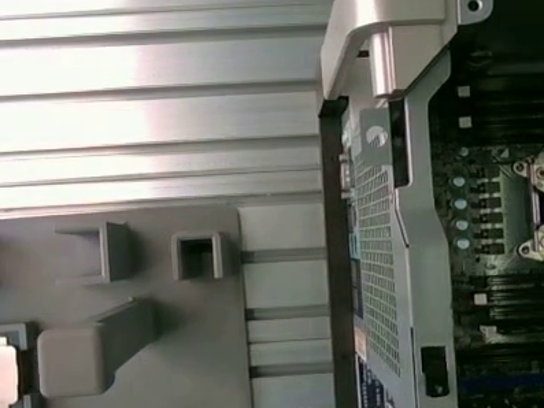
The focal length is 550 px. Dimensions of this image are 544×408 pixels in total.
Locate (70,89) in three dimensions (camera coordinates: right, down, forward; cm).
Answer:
(-14.2, -8.0, 38.7)

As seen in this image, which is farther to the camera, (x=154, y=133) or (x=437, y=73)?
(x=154, y=133)

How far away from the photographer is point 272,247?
14.97 inches

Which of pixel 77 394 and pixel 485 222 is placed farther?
pixel 485 222

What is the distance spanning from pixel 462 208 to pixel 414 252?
0.166 meters

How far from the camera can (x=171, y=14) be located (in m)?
0.392

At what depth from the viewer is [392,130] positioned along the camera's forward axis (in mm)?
230

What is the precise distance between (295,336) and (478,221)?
0.147m

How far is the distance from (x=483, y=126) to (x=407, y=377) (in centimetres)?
20.8

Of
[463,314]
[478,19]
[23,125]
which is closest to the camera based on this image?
[478,19]

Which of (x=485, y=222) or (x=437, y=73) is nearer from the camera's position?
(x=437, y=73)

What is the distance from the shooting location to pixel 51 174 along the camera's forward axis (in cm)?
38.3

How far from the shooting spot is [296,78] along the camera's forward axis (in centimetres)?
38.9

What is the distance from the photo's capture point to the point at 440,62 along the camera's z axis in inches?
9.10

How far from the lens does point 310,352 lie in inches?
14.77

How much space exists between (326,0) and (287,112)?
8.6 centimetres

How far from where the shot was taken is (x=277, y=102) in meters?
0.387

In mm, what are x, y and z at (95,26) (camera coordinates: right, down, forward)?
(-125, -126, 391)

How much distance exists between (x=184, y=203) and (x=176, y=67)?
0.096 m

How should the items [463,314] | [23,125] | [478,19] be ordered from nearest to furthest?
[478,19] < [463,314] < [23,125]

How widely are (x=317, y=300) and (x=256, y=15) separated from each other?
0.206 m

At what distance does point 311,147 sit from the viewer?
1.265 ft

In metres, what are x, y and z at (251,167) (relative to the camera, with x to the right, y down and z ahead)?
(-0.014, -0.025, 0.384)
